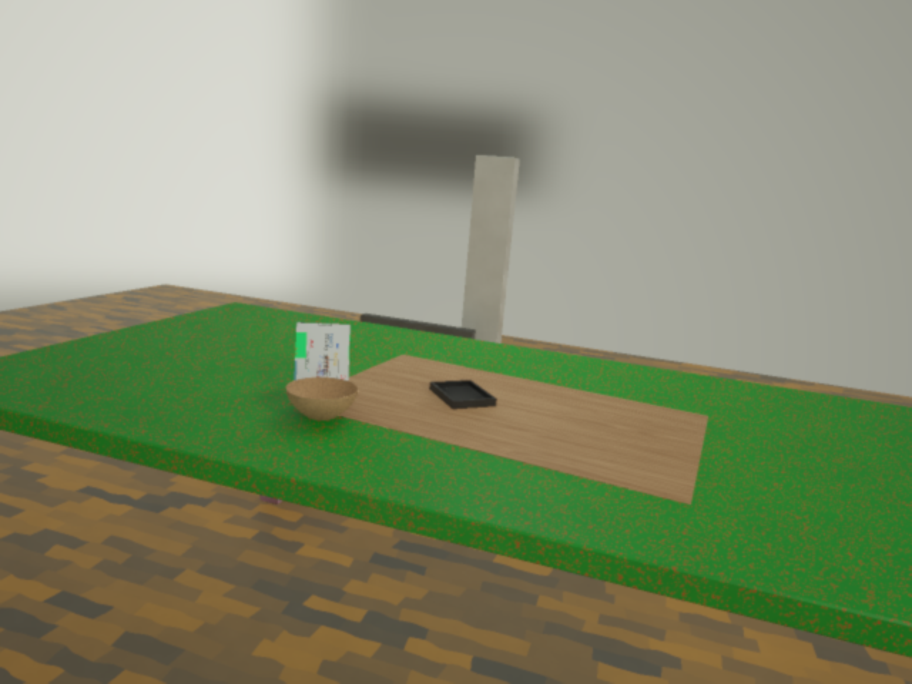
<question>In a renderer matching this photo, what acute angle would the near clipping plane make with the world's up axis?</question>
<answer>approx. 14 deg</answer>
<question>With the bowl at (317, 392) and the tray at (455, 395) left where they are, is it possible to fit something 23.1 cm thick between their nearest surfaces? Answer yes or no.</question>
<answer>no</answer>
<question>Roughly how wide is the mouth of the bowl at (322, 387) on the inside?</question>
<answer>approx. 8.7 cm</answer>
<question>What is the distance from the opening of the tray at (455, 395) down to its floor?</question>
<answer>approx. 0.8 cm</answer>
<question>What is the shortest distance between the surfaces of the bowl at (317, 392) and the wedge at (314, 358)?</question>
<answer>approx. 2.8 cm</answer>
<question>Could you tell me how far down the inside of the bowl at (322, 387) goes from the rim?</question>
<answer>approx. 3.0 cm</answer>
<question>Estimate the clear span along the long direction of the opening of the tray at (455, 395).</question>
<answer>approx. 8.0 cm</answer>
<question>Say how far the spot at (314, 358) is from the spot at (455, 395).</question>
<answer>approx. 20.5 cm</answer>
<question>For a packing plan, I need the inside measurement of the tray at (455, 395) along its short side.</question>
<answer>approx. 5.9 cm</answer>
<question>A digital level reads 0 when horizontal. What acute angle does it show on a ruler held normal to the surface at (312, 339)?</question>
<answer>approx. 27 deg</answer>
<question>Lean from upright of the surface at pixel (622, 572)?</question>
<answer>approx. 0 deg</answer>
